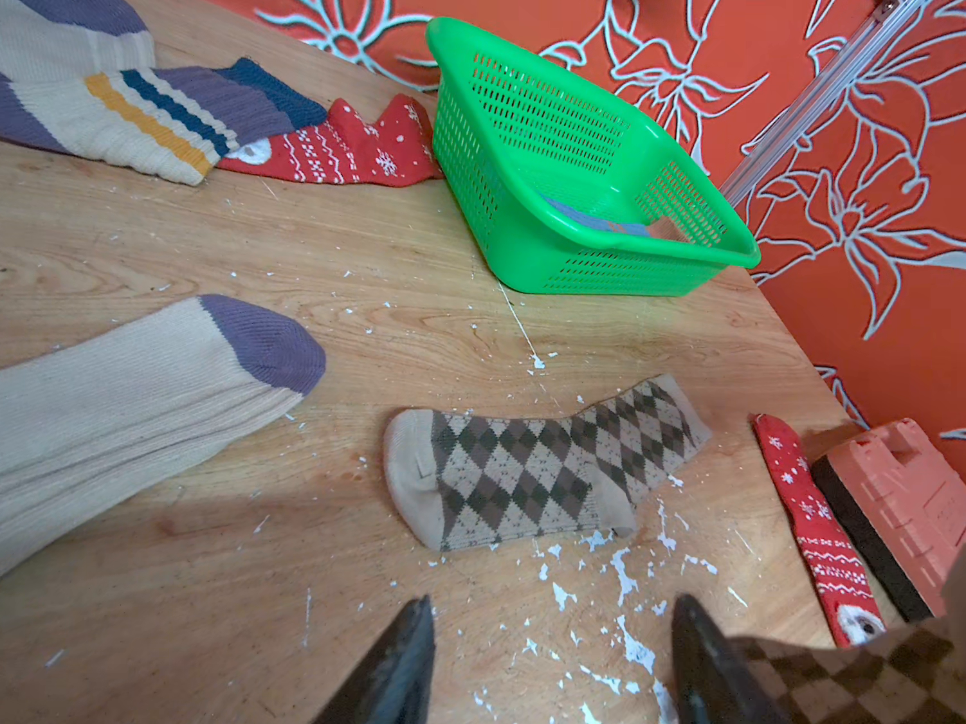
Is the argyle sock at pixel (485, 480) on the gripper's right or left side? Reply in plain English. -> That's left.
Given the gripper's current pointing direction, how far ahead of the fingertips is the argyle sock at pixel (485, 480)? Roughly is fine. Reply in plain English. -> 0.14m or so.
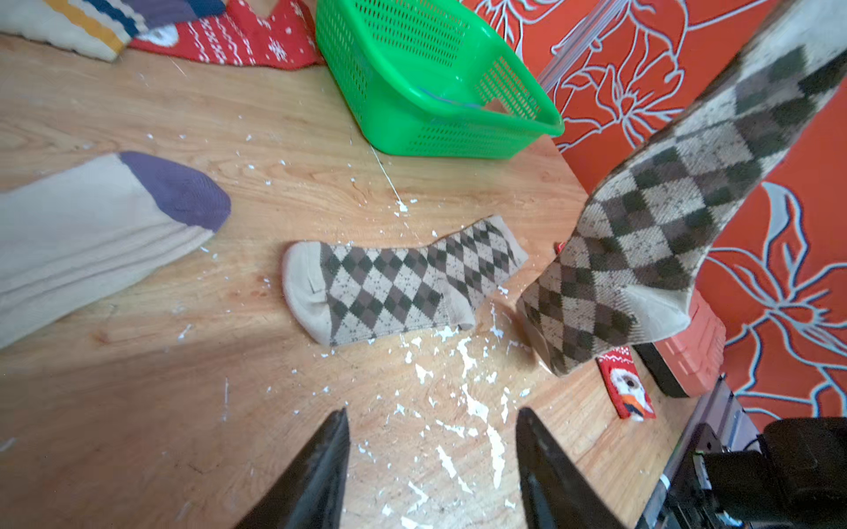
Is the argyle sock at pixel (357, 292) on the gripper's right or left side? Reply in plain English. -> That's left.
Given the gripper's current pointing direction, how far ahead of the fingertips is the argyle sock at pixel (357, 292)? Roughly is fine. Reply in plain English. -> 0.14m or so.
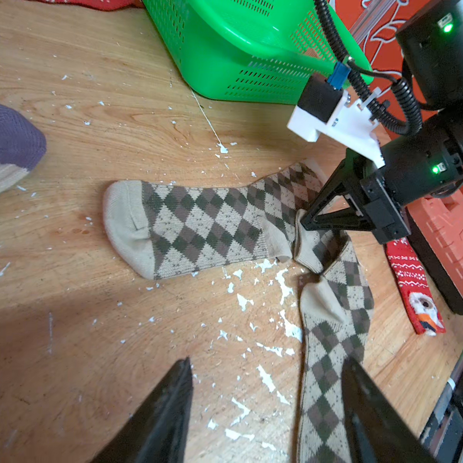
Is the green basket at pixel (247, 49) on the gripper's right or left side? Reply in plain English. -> That's left.
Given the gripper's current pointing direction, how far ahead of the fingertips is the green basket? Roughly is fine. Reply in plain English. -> 0.22m or so.
